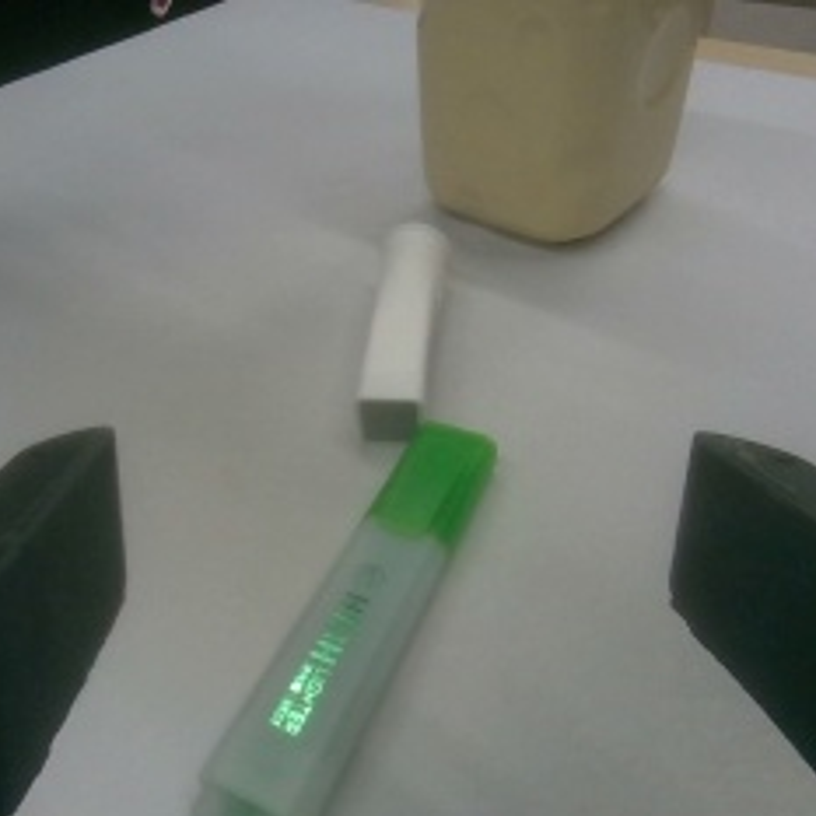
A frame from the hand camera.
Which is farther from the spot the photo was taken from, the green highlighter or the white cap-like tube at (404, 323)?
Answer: white cap-like tube
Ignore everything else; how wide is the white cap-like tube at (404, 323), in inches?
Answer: 0.7
